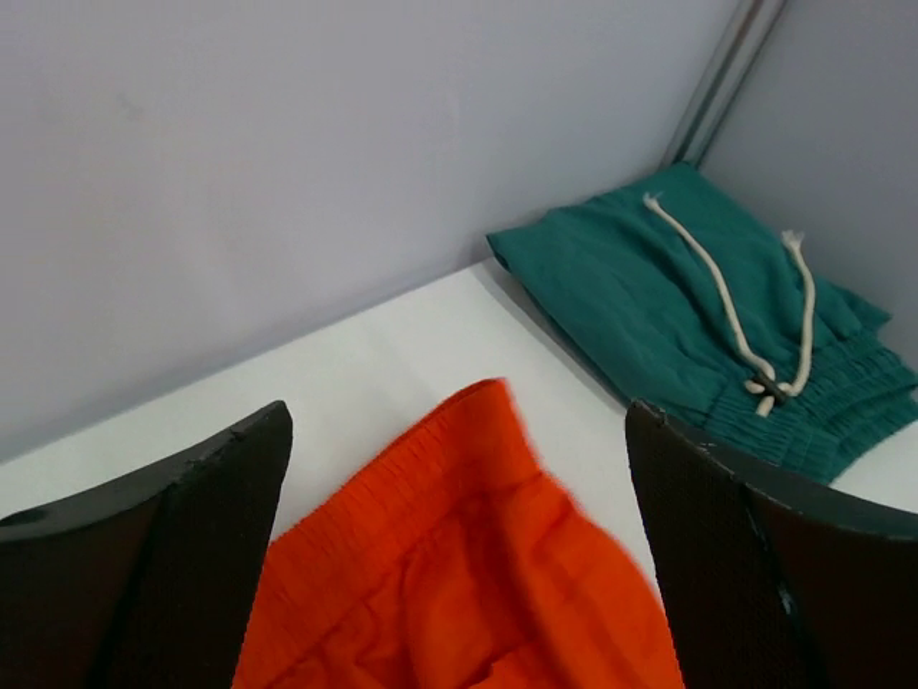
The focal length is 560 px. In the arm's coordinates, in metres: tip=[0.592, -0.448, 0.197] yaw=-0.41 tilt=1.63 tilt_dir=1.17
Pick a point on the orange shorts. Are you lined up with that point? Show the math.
Orange shorts: pixel (451, 570)
Going straight down, the gripper lands at: (408, 606)
Offset right in the picture: about 0.019 m
Offset up in the picture: about 0.016 m
Picture right, in the arm's axes = (cos(yaw), sin(yaw)) = (cos(-0.41), sin(-0.41)) = (0.917, -0.399)
Picture up, in the arm's axes = (-sin(yaw), cos(yaw)) = (0.399, 0.917)
Move = offset right * picture right + offset up * picture up = 0.019 * (0.917, -0.399) + 0.016 * (0.399, 0.917) = (0.024, 0.007) m
Target = tip + move = (0.592, -0.448) + (0.024, 0.007) = (0.616, -0.441) m
Distance to move = sqrt(0.024^2 + 0.007^2) = 0.025 m
Lined up (within 0.02 m)? 0.025 >= 0.02, so no
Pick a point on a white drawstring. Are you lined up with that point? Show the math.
White drawstring: pixel (792, 240)
Going straight down, the gripper lands at: (408, 606)
Offset right in the picture: about 0.298 m
Offset up in the picture: about 0.290 m
Picture right, in the arm's axes = (cos(yaw), sin(yaw)) = (cos(-0.41), sin(-0.41)) = (0.917, -0.399)
Picture up, in the arm's axes = (-sin(yaw), cos(yaw)) = (0.399, 0.917)
Move = offset right * picture right + offset up * picture up = 0.298 * (0.917, -0.399) + 0.290 * (0.399, 0.917) = (0.389, 0.147) m
Target = tip + move = (0.592, -0.448) + (0.389, 0.147) = (0.981, -0.301) m
Distance to move = sqrt(0.389^2 + 0.147^2) = 0.416 m
Lined up (within 0.02 m)? 0.416 >= 0.02, so no
